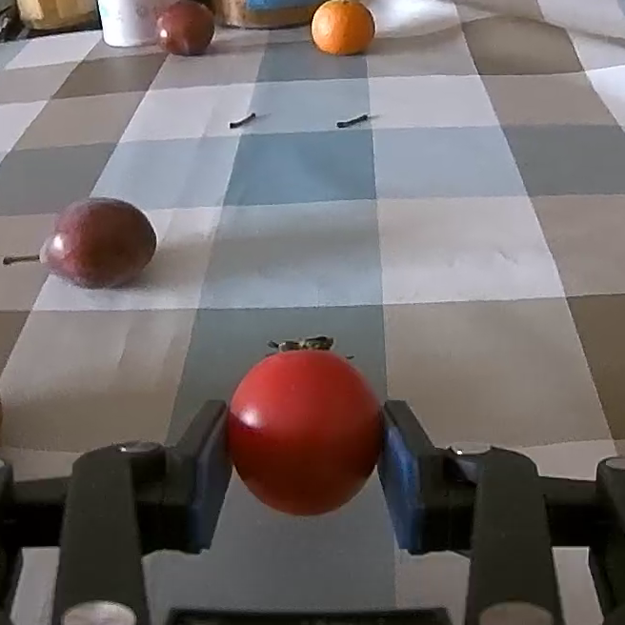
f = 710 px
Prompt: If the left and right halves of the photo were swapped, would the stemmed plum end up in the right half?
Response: yes

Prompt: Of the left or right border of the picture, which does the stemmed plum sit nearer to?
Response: left

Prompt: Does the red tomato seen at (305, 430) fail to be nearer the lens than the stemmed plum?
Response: no

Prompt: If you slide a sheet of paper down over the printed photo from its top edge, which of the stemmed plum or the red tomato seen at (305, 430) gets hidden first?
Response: the stemmed plum

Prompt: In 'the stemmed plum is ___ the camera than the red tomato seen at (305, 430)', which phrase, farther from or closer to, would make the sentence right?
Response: farther from

